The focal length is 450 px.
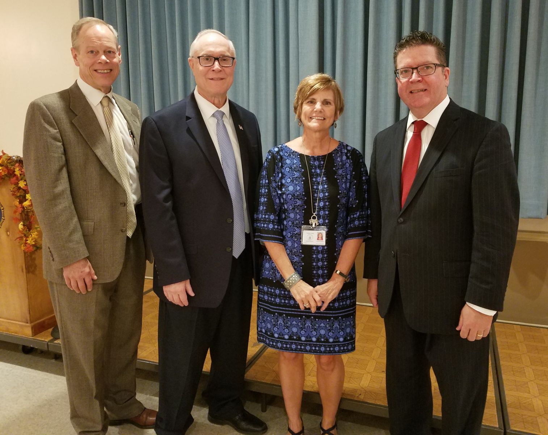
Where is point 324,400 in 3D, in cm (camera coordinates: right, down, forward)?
(23, 83, 206)

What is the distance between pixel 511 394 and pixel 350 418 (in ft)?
2.63

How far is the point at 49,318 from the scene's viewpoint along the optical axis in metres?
3.06

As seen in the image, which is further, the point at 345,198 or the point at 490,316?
the point at 345,198

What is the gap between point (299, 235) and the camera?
191 centimetres

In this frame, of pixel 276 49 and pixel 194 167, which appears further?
pixel 276 49

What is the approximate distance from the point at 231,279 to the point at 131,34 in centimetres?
253

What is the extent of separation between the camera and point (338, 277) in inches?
74.3

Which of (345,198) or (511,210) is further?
(345,198)

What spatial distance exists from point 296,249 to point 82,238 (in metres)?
0.91

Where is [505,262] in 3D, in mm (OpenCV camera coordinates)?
(776, 151, 1520)

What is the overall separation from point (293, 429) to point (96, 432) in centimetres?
92

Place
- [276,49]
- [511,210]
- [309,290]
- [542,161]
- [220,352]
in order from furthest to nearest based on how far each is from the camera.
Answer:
[276,49]
[542,161]
[220,352]
[309,290]
[511,210]

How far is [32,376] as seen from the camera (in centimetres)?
289

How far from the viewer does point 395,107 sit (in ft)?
9.66

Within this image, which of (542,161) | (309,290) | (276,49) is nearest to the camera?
(309,290)

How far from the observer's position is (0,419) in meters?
2.44

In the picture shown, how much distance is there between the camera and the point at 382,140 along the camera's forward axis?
189 centimetres

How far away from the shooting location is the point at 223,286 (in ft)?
6.54

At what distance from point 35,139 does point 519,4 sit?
2625mm

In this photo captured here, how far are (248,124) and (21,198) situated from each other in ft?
5.26

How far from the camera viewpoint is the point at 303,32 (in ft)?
9.96

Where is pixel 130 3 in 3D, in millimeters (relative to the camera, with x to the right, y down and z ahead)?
(-1148, -1709, 3619)
